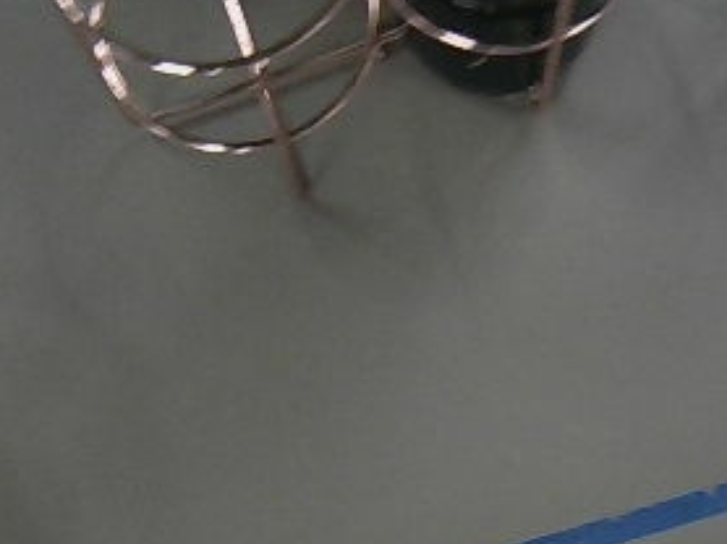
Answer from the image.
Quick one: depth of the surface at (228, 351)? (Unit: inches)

16.3 in

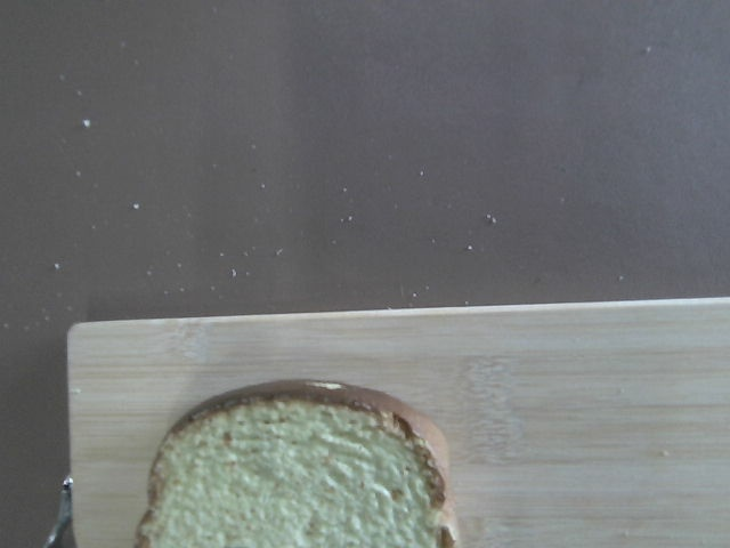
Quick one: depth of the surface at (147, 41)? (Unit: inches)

8.8 in

